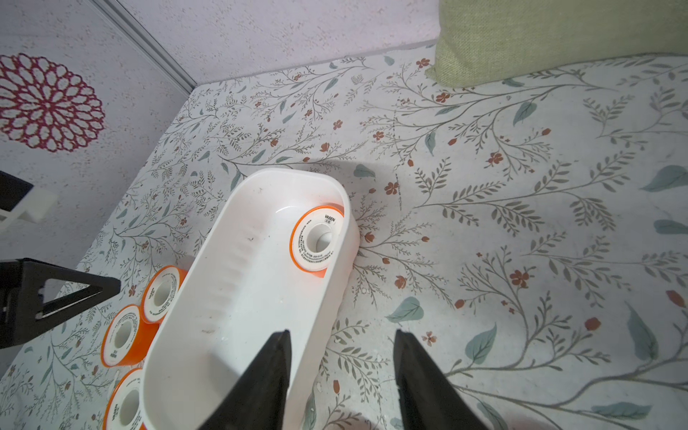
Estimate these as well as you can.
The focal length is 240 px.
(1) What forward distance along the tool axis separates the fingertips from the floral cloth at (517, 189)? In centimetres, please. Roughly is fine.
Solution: 15
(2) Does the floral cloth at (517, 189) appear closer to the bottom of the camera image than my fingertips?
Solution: no
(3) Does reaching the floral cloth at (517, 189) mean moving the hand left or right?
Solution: right
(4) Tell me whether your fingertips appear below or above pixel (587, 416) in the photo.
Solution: above
